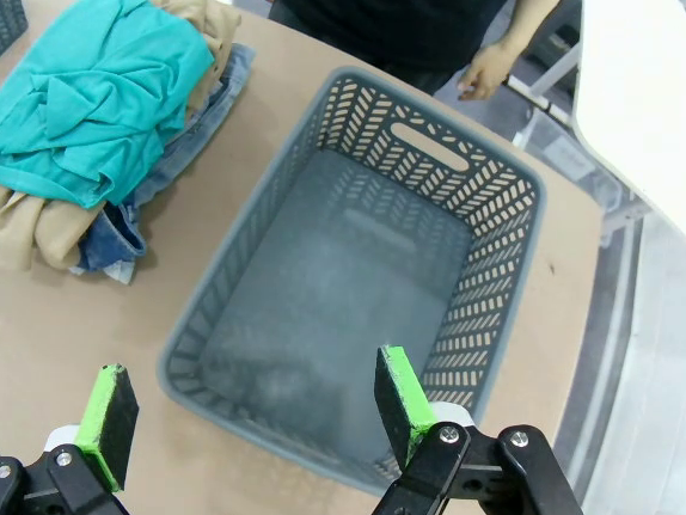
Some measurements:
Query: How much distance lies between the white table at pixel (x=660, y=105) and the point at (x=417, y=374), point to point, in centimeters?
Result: 81.3 centimeters
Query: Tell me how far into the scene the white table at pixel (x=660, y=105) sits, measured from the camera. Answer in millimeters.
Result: 718 millimeters
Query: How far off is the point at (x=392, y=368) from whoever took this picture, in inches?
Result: 4.8 inches
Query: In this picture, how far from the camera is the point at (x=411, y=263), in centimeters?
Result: 44.8 centimeters
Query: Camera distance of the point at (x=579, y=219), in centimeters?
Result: 52.9 centimeters
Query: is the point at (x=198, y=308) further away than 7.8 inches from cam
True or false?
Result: true
